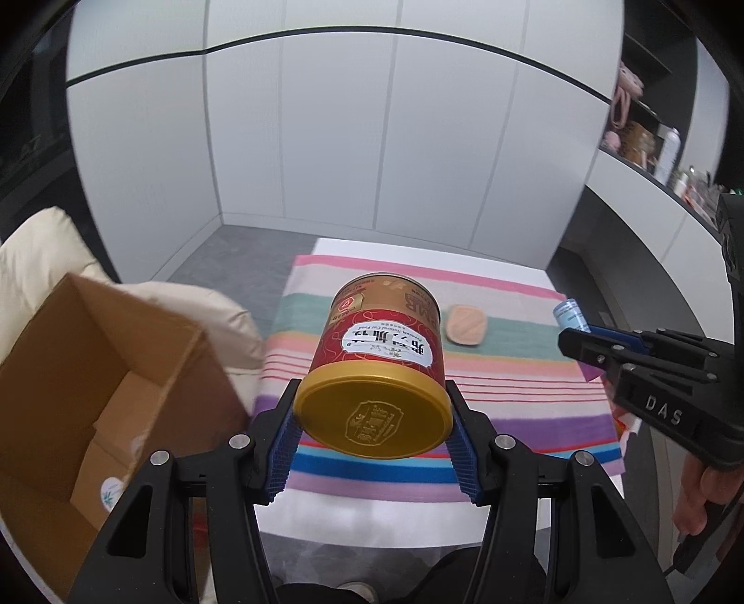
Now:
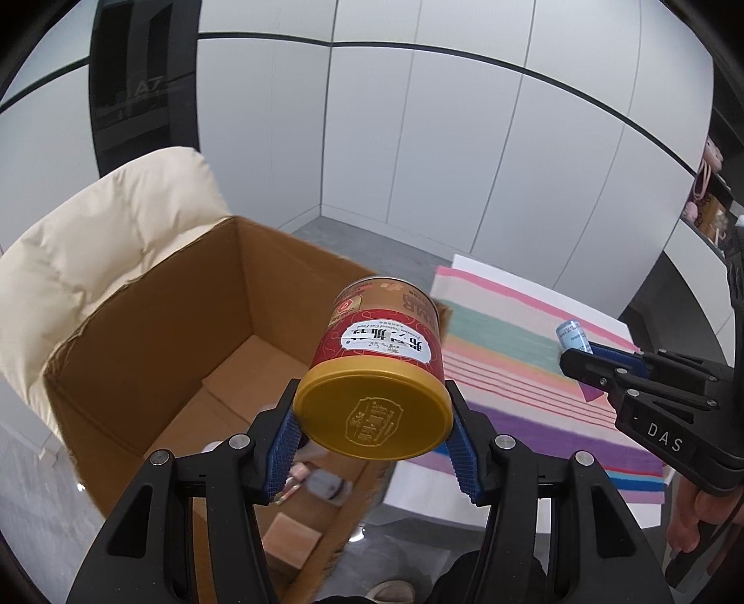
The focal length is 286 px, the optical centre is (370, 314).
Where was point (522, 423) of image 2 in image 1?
hidden
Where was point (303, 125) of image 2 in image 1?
[186, 140]
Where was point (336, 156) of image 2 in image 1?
[225, 162]
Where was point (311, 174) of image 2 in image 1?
[204, 186]
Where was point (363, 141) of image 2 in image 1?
[247, 141]
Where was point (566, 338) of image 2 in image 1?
moved
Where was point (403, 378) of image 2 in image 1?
moved
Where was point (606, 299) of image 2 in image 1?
[531, 246]
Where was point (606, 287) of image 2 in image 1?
[529, 234]
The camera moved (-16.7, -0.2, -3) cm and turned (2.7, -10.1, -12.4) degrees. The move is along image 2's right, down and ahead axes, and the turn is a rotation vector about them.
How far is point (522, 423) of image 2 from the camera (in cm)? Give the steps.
In image 1: hidden, so can't triangulate
Estimated depth: about 35.1 cm
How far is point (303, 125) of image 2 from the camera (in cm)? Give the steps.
In image 1: (186, 140)
Lens distortion: too large to triangulate
Estimated depth: about 112.2 cm
